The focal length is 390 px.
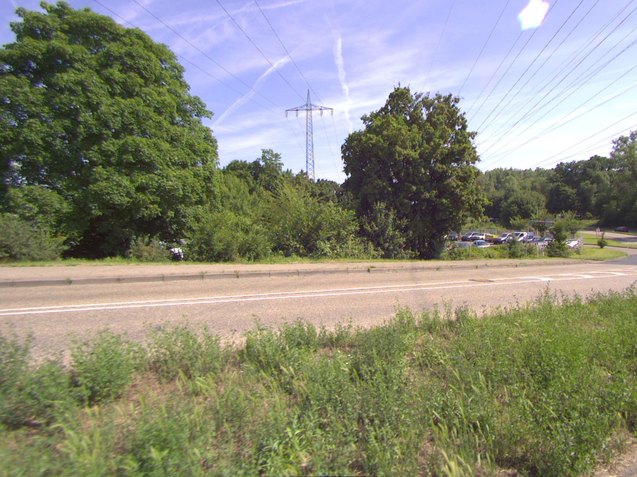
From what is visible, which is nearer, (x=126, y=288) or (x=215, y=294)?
(x=215, y=294)

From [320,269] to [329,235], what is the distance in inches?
251

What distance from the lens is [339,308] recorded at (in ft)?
19.3

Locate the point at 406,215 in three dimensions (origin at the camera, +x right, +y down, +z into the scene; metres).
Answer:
(4.99, -1.26, 21.92)

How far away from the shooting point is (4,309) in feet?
18.0

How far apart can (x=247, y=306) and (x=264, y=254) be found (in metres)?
11.7

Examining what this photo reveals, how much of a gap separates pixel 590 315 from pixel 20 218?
1579 centimetres

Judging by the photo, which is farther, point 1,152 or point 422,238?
point 422,238

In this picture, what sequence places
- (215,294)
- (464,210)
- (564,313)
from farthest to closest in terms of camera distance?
(464,210) → (215,294) → (564,313)

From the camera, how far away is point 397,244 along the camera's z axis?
21.6 metres

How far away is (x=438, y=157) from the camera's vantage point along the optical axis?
74.1 ft

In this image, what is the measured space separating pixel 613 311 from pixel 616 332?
51 centimetres

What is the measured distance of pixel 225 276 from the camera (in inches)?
430

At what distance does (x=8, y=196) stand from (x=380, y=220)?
15.8 m

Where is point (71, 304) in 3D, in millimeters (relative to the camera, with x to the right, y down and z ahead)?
(-3630, 933, 5984)

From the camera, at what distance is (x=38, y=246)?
13033mm

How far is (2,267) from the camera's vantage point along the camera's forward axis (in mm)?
9734

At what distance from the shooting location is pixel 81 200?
14381 millimetres

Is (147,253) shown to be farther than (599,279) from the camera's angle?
Yes

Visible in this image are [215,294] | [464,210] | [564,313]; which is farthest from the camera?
[464,210]

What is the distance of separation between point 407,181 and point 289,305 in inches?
657

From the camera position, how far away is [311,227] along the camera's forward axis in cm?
1913

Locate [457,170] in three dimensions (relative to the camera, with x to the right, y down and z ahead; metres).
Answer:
(7.85, -3.70, 21.67)
